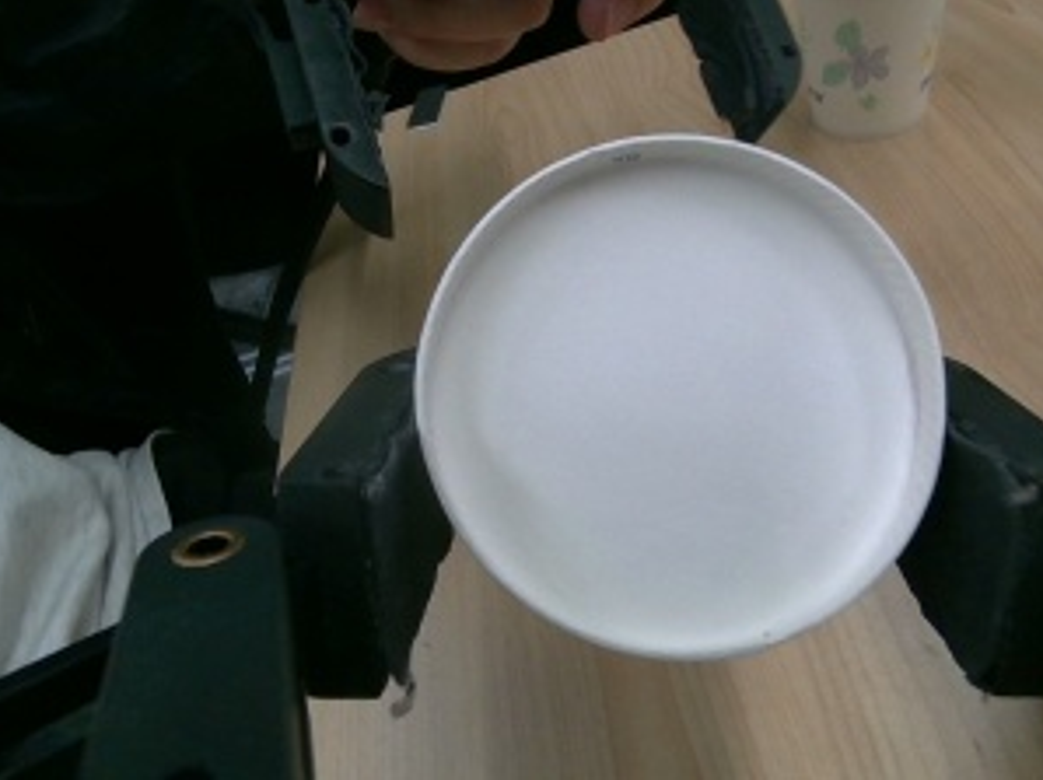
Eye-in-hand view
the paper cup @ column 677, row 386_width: 5 centimetres
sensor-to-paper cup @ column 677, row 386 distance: 8 centimetres
